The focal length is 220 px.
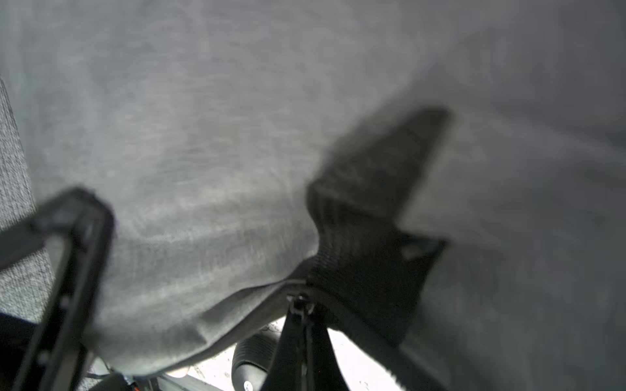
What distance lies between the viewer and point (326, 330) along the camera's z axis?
0.248 ft

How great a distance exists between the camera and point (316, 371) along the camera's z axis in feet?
0.198

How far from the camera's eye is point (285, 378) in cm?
5.8

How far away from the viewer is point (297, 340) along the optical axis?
0.232 ft

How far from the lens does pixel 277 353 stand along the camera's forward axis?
66 mm

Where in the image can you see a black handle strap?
(372, 210)

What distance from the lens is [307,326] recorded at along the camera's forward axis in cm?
7.6
